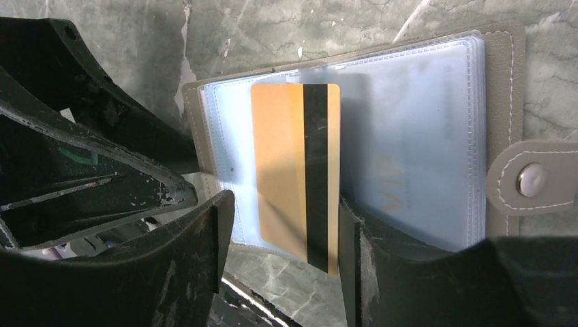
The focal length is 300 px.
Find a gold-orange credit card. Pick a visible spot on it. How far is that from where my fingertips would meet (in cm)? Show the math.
Where the fingertips would meet: at (282, 199), depth ~ 14.9 cm
Gold-orange credit card: at (296, 108), depth ~ 12.7 cm
Forward = object depth - fingertip depth = 12.7 - 14.9 = -2.2 cm
Right of the fingertips ~ 0.6 cm
Down from the fingertips ~ -4.2 cm
Total distance = sqrt(forward**2 + right**2 + down**2) = sqrt((-2.2)**2 + 0.6**2 + (-4.2)**2) = 4.8 cm
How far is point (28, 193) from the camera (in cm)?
13.5
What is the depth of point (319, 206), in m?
0.131
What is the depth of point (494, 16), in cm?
10.4
